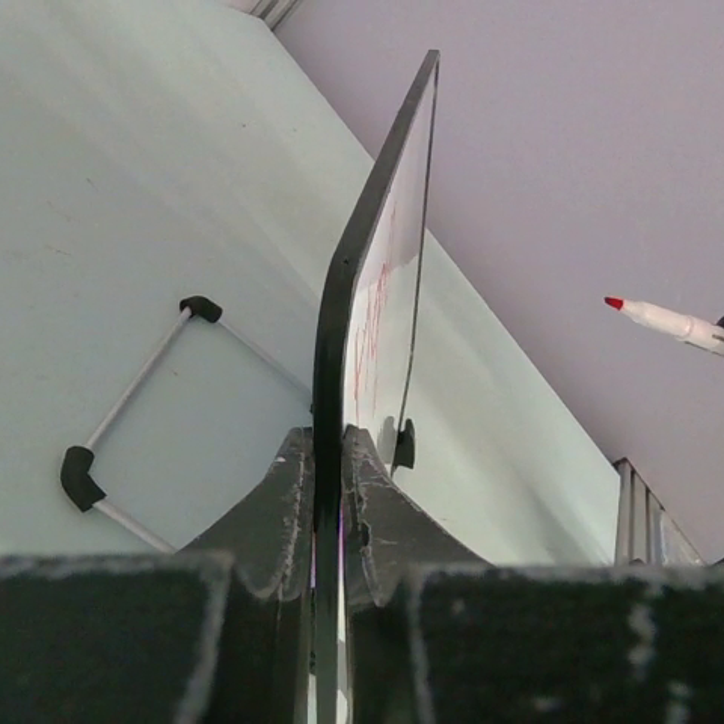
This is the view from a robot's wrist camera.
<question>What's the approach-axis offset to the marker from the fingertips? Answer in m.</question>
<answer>0.093 m</answer>
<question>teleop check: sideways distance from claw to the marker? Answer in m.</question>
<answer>right: 0.140 m</answer>
